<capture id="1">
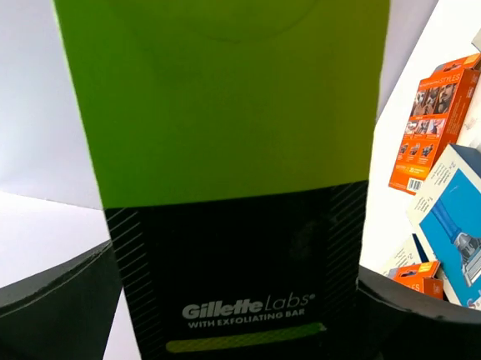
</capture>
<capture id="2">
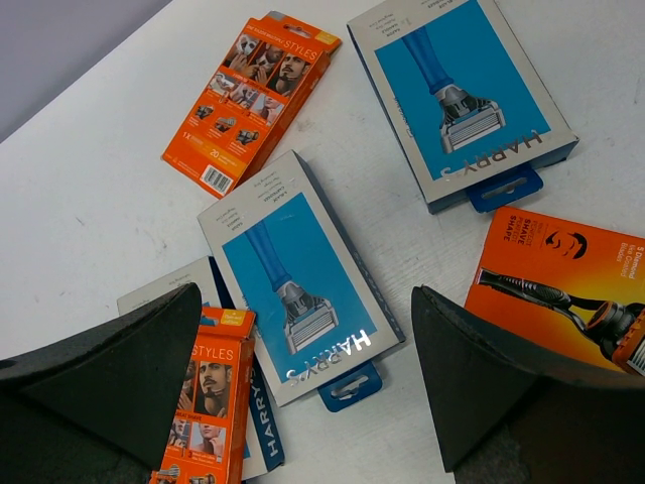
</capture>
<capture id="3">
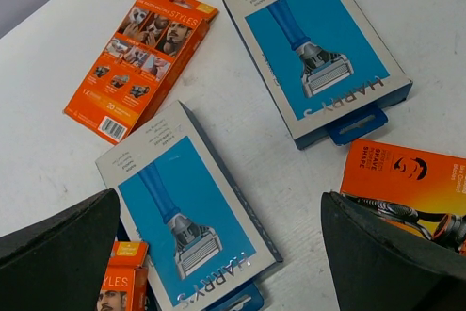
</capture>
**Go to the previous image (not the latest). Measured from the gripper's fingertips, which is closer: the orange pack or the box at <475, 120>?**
box

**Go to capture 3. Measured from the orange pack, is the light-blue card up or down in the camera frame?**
down

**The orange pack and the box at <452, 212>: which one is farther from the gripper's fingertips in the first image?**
orange pack

